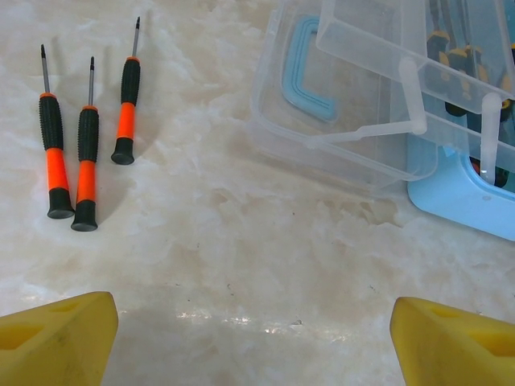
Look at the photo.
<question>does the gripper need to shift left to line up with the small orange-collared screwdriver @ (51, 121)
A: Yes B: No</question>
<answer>A</answer>
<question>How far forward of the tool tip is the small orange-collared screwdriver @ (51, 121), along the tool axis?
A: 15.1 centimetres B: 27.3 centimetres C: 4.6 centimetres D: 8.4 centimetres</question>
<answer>A</answer>
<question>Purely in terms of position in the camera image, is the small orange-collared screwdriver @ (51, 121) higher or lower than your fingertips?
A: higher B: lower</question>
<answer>A</answer>
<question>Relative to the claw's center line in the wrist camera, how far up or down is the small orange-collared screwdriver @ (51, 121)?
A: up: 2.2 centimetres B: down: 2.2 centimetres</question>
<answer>A</answer>
